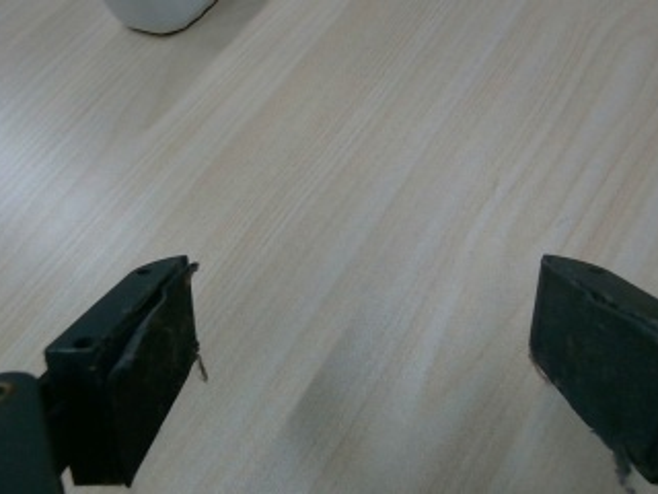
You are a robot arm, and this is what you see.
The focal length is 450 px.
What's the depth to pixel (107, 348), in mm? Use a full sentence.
Pixel (107, 348) has a depth from the camera of 66 mm.
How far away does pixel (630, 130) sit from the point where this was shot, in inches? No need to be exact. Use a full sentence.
The depth of pixel (630, 130) is 6 in.
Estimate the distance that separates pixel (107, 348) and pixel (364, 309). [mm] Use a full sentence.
The actual distance between pixel (107, 348) and pixel (364, 309) is close to 84 mm.
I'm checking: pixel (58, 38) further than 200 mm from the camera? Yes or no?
Yes.
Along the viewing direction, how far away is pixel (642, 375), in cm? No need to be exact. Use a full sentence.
The camera sees pixel (642, 375) at a depth of 7 cm.
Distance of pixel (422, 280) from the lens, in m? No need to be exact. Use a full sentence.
The camera is separated from pixel (422, 280) by 0.14 m.
